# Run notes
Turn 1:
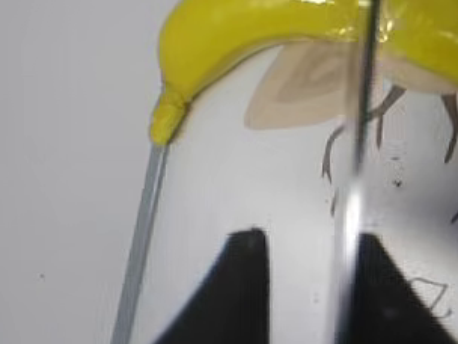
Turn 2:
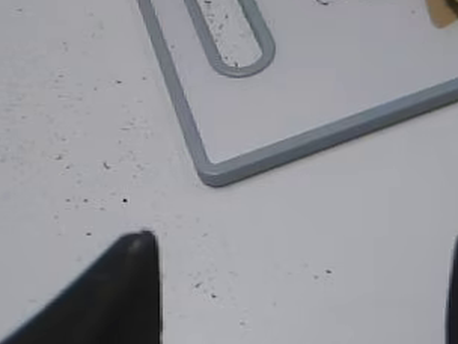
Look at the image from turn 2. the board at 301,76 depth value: 0.41 meters
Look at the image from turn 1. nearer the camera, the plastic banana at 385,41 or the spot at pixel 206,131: the plastic banana at 385,41
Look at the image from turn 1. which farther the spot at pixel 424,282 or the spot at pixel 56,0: the spot at pixel 56,0
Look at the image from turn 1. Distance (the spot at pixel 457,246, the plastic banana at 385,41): 0.08 meters
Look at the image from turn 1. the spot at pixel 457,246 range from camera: 0.27 meters
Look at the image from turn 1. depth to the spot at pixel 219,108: 0.30 meters
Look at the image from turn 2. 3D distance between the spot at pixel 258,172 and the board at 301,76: 0.06 meters
